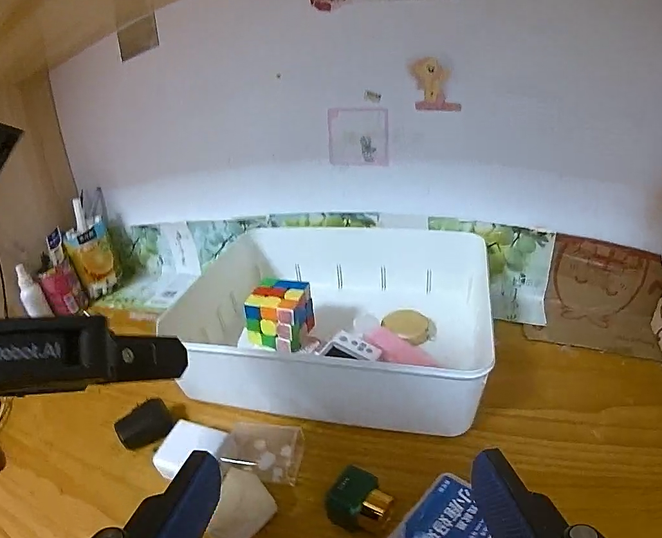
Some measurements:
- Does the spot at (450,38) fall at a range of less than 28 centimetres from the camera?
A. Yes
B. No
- B
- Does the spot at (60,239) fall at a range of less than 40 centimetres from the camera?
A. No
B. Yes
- A
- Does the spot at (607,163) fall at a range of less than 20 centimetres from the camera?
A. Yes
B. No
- B
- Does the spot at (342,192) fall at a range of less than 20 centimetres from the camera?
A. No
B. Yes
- A
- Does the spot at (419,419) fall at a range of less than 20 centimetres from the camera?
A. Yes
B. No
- B
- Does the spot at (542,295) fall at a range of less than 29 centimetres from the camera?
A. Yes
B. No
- B
